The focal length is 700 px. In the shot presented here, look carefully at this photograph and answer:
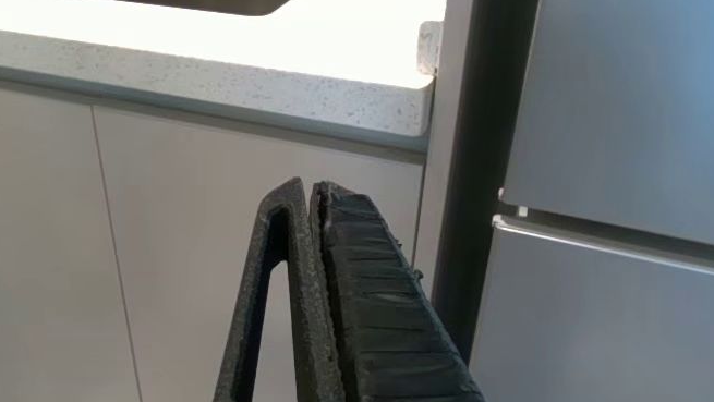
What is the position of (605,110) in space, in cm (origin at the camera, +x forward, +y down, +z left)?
(44.2, -5.3, -14.5)

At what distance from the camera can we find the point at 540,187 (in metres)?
0.478

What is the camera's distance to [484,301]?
0.512 meters

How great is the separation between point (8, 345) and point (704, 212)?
32.55 inches

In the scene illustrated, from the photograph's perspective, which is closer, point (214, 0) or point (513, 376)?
point (513, 376)

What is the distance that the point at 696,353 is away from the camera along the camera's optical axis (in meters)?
0.474

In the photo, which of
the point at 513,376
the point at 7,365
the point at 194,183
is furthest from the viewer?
the point at 7,365

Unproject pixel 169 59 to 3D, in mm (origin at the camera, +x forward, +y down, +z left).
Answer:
(580, -120, 160)

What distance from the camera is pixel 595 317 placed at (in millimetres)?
486

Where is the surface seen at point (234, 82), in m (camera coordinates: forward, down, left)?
(0.577, -0.098, 0.103)

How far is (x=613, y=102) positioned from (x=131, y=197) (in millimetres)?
454

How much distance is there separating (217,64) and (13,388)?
643 mm

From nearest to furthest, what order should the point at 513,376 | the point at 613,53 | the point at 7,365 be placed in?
the point at 613,53 < the point at 513,376 < the point at 7,365

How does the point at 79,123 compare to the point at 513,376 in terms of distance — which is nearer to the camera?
the point at 513,376

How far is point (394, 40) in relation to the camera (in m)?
0.625

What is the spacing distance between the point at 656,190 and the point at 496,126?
0.379ft

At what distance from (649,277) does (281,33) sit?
1.176 feet

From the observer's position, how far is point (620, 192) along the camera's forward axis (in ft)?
1.508

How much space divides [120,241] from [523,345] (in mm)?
426

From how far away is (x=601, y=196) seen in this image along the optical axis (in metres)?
0.465

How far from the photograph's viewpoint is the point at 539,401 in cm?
53.4

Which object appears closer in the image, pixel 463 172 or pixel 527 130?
pixel 527 130

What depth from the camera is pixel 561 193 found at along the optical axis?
47.4cm
